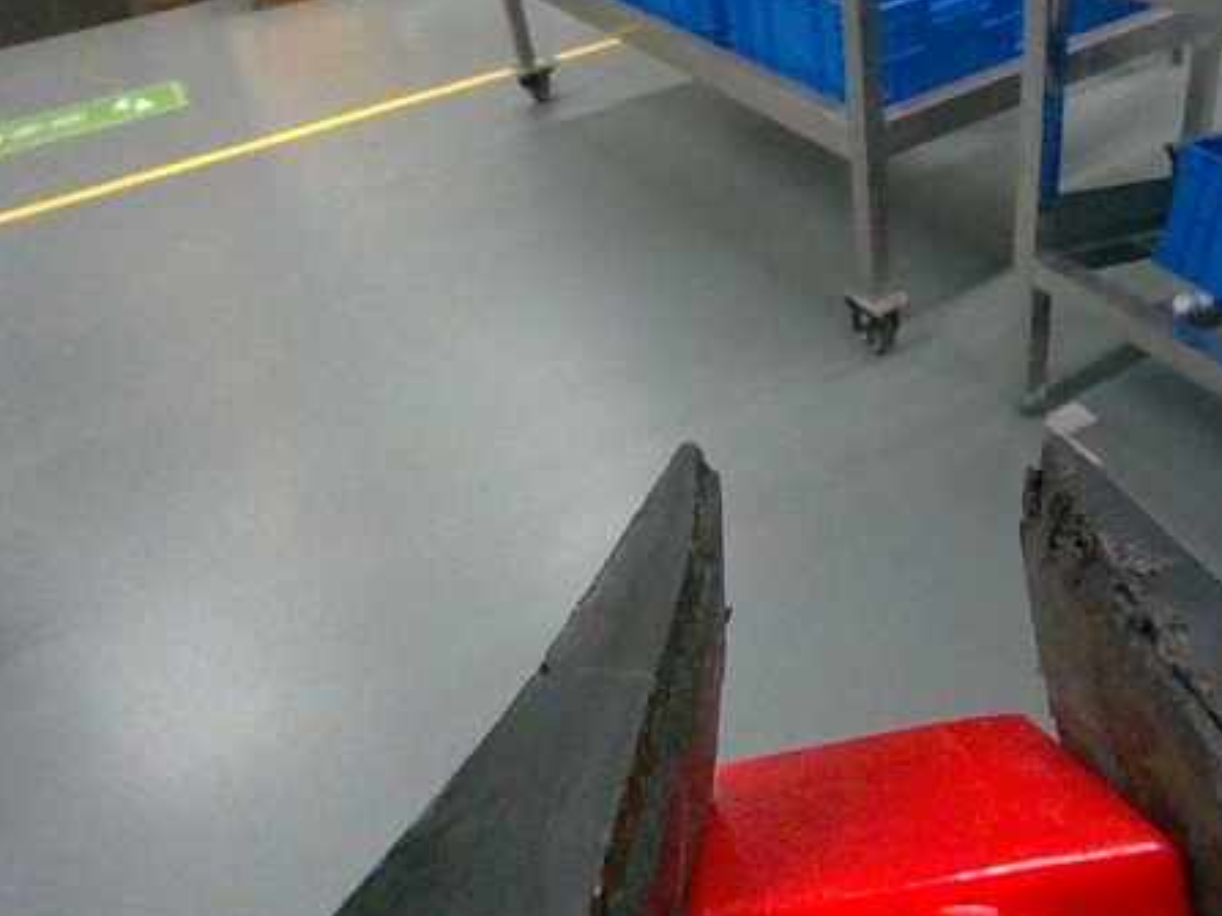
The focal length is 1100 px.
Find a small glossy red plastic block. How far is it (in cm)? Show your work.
Location: (963, 835)
Endpoints: (709, 833), (1157, 833)
Size in the image = 1157 - 709 = 448 px
Actual size: about 3.1 cm
Distance from the camera = focal length * actual size / size in the image = 1100 * 3.1 / 448 = 7.6 cm
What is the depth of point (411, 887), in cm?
6.2
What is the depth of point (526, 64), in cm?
284.4
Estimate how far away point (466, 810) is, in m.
0.065
